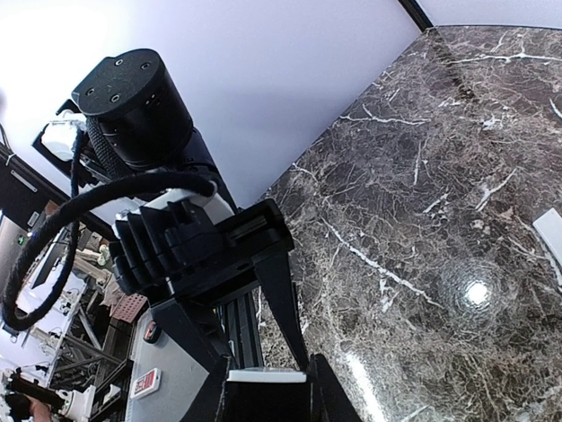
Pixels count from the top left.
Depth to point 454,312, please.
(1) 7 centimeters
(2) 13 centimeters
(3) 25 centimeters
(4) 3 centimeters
(3)
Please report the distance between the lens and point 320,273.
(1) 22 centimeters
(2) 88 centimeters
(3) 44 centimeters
(3)
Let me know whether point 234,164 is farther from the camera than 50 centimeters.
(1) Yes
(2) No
(1)
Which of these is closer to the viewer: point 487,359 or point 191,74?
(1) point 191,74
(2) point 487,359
(2)
